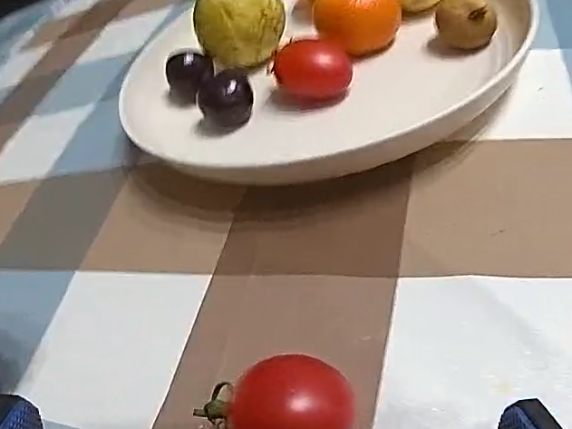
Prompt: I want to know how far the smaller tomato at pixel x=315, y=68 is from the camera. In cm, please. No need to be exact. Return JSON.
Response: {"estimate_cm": 22}

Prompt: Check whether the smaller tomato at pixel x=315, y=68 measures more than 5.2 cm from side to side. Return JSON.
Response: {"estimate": false}

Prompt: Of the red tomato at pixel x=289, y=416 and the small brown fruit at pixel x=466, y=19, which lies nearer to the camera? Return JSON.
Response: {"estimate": "red tomato"}

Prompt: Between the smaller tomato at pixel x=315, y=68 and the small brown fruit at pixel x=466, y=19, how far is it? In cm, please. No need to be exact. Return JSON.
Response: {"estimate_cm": 7}

